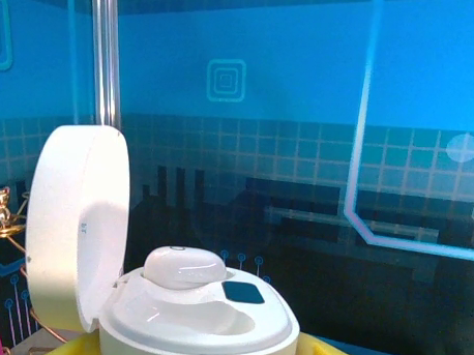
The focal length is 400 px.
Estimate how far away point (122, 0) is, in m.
0.793
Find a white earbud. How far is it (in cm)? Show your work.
Pixel: (173, 267)
Edge pixels: (144, 268), (225, 268)
Apparent size = 225 − 144 = 81 px
True size ≈ 1.9 cm
Depth = focal length × true size ÷ apparent size = 400 × 1.9 ÷ 81 = 9.4 cm
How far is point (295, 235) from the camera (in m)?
0.767
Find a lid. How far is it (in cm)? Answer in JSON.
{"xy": [71, 269], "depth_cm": 6.1}
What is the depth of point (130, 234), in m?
0.929
